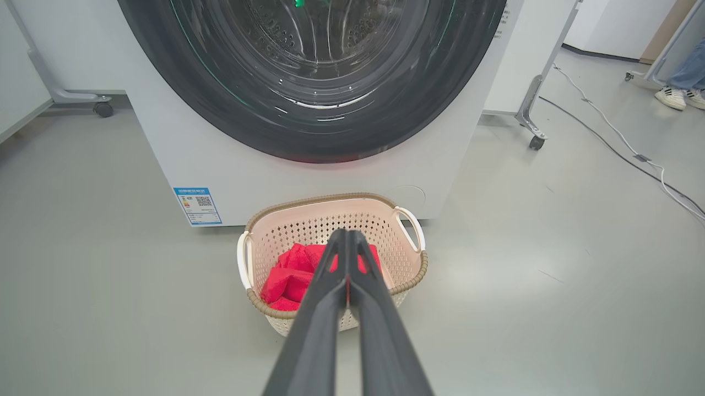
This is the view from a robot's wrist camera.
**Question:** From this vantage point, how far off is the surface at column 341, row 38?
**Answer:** Estimated at 40.5 centimetres.

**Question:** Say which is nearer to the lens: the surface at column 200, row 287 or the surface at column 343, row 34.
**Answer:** The surface at column 343, row 34 is closer.

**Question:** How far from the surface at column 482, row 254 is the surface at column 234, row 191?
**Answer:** My estimate is 55.9 centimetres.

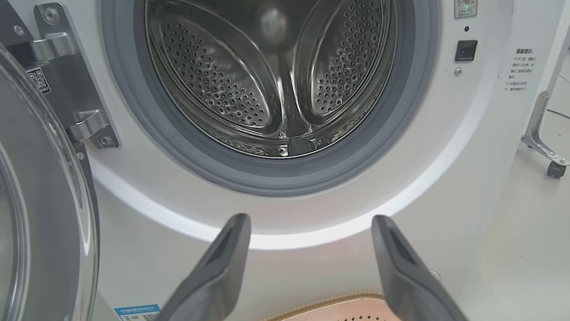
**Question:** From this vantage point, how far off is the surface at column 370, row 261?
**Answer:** Estimated at 43.4 centimetres.

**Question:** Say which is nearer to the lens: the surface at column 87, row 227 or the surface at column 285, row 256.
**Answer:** The surface at column 87, row 227 is closer.

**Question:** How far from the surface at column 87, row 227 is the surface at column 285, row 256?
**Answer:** My estimate is 27.2 centimetres.

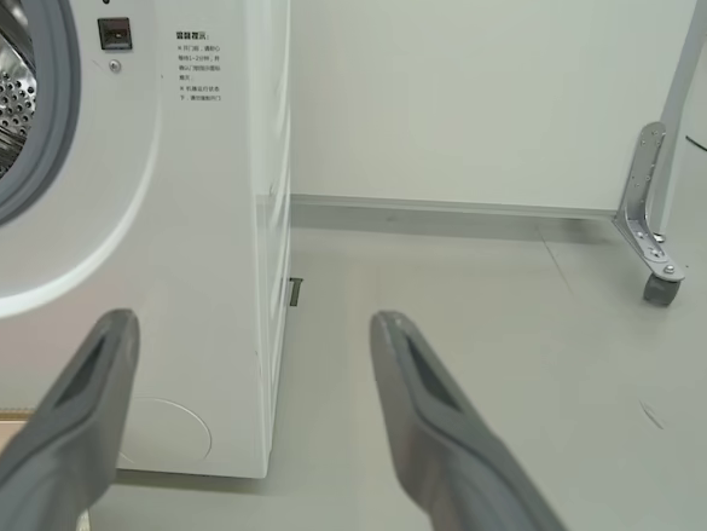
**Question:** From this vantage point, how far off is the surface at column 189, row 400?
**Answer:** Estimated at 52.9 centimetres.

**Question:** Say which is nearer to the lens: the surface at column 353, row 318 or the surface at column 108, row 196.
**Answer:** The surface at column 108, row 196 is closer.

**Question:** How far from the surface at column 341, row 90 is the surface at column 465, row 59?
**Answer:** My estimate is 18.6 centimetres.

